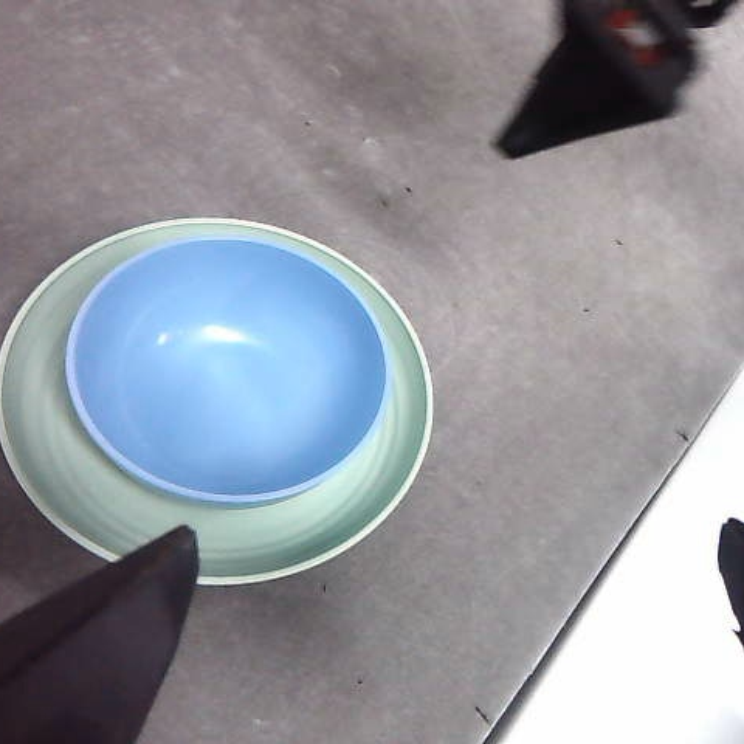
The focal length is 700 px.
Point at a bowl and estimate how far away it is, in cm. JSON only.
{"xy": [225, 363], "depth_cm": 36.7}
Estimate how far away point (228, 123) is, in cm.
46.3
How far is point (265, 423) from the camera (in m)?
0.36
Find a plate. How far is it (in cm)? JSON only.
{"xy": [394, 419], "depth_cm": 37.8}
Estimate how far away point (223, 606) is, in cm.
31.9
